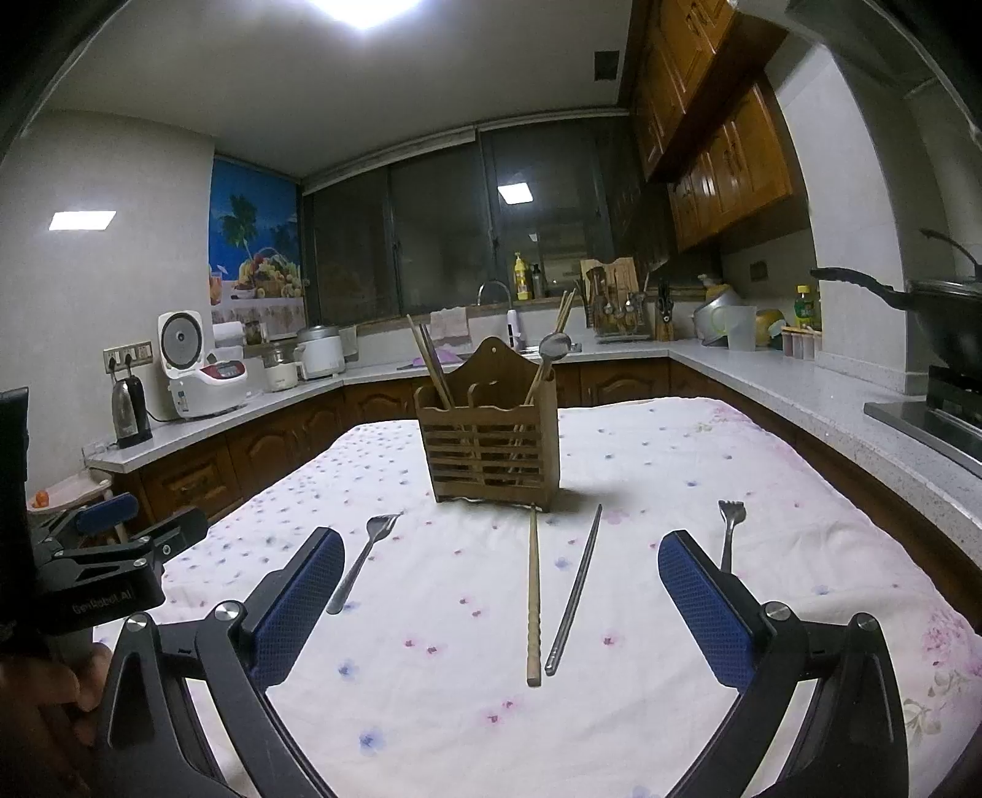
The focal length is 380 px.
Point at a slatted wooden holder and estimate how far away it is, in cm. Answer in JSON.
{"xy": [492, 450], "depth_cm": 40.5}
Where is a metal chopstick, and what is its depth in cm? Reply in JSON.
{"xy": [588, 552], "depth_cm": 31.3}
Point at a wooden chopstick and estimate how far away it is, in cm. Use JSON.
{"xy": [533, 666], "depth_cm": 19.9}
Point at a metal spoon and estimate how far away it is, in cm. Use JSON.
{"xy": [380, 525], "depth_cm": 38.7}
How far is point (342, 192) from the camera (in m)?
2.143
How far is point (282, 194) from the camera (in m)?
1.958
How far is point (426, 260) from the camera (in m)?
2.170
